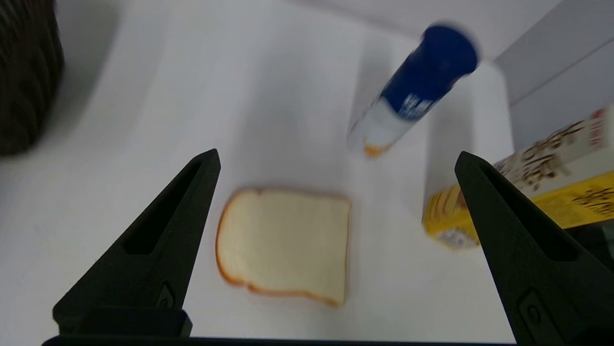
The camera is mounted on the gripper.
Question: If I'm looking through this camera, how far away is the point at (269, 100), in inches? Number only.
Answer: 17.3

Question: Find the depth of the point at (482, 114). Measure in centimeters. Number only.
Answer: 52.2

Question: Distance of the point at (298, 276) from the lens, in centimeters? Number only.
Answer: 34.0

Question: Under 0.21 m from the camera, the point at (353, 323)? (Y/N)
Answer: N

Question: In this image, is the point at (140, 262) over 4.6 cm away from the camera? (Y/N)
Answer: Y

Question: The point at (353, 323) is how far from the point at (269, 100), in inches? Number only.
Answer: 12.1

